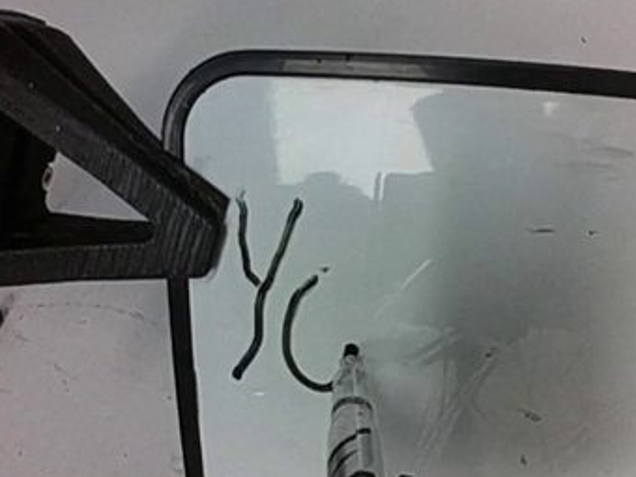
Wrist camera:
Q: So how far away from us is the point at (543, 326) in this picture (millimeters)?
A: 138 millimeters.
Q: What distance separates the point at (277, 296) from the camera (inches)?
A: 6.1 inches.
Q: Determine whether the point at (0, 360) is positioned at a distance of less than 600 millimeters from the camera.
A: Yes.
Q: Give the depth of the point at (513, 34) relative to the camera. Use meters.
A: 0.445 meters.
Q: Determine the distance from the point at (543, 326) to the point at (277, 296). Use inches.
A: 2.5 inches.
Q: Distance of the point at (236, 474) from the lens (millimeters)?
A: 180 millimeters.
